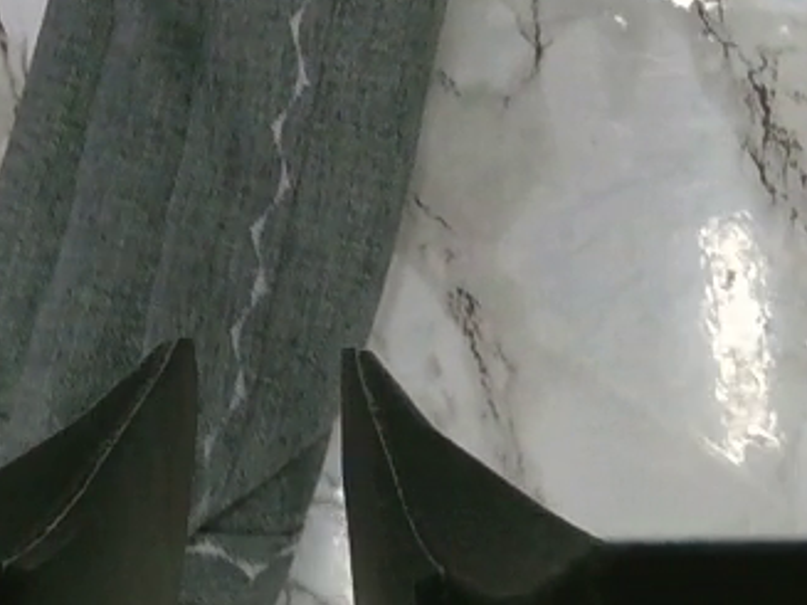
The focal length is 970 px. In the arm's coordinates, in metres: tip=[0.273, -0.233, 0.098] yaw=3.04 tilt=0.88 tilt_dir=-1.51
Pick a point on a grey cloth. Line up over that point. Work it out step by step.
Grey cloth: at (203, 183)
Where the gripper would land: (323, 336)
Gap right in the image ≈ -0.024 m
Gap up in the image ≈ 0.033 m
Image right, in the arm's axes = (cos(yaw), sin(yaw)) = (cos(3.04), sin(3.04)) = (-0.995, 0.101)
Image up, in the arm's axes = (-sin(yaw), cos(yaw)) = (-0.101, -0.995)
Move = gap right × image right + gap up × image up = -0.024 × (-0.995, 0.101) + 0.033 × (-0.101, -0.995) = (0.021, -0.035) m
New position = tip + move = (0.273, -0.233) + (0.021, -0.035) = (0.294, -0.268) m
Length of the move = √(0.021² + (-0.035)²) = 0.041 m
Already lined up (within 0.02 m)? 0.041 ≥ 0.02, so no
